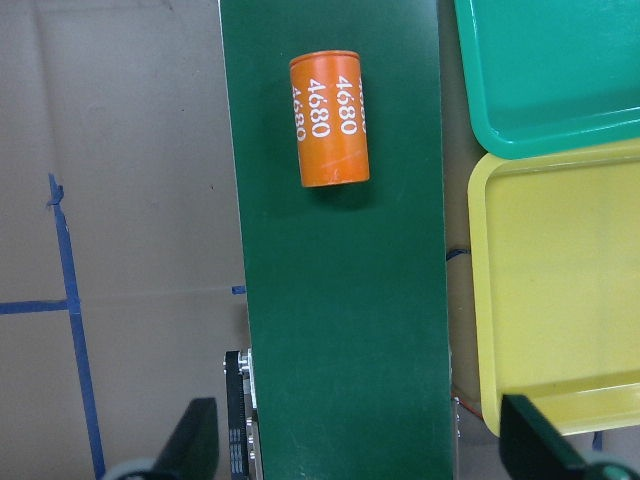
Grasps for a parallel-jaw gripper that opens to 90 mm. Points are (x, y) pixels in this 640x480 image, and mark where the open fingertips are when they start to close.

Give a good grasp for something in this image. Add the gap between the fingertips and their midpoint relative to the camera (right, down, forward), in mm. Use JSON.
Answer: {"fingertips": [[279, 128], [377, 118]], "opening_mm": 67, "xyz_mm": [2, -77, 312]}

